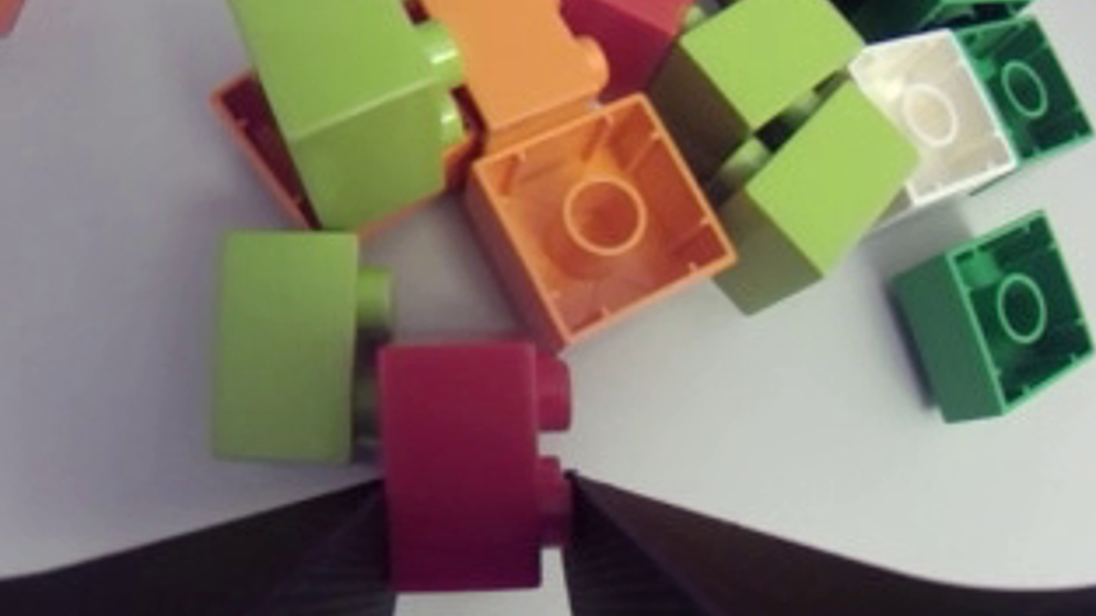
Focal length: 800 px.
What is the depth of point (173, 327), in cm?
13.3
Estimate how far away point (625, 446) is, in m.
0.135
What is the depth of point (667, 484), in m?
0.135
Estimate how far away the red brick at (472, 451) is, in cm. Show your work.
True span ≈ 3.1 cm
Edge pixels: (472, 341), (472, 589)
Span in the image = 589 - 341 = 248 px
Distance from the camera = focal length · true span / span in the image = 800 · 3.1 / 248 = 10.0 cm
